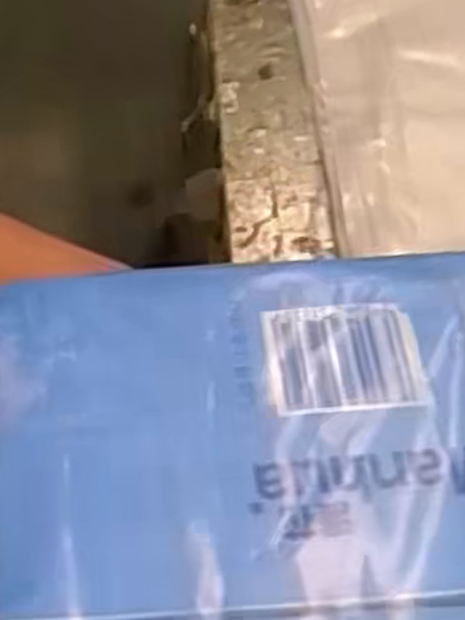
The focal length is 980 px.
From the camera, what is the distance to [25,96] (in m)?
2.01

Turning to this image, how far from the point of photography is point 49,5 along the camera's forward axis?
6.164ft

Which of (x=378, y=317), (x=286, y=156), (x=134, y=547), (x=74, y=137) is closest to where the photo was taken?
(x=134, y=547)

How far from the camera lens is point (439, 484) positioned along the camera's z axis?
1.176 feet

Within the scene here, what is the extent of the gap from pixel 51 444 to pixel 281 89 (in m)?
0.53

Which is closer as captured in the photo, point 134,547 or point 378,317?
point 134,547

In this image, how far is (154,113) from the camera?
6.298 feet

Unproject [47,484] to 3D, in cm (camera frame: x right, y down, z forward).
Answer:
(-6.6, 6.1, 35.0)

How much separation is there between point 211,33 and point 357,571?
0.61 meters

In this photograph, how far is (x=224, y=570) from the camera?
0.34m

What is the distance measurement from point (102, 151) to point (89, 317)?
1.66 metres

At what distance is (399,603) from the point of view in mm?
340

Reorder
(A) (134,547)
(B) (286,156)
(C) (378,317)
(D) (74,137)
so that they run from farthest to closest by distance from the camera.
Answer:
(D) (74,137) > (B) (286,156) > (C) (378,317) > (A) (134,547)

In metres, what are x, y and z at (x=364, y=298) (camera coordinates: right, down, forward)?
(0.050, -0.005, 0.391)

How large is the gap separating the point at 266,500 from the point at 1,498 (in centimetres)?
9.2

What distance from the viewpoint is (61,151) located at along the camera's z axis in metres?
2.03

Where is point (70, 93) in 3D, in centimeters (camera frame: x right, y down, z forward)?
(-33.1, -44.4, 196.7)

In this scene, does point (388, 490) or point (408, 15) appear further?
point (408, 15)

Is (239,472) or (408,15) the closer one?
(239,472)

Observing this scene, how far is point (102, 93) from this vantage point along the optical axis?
186.2cm

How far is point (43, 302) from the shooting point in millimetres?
382

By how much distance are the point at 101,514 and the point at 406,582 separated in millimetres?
103

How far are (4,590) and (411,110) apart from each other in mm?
581
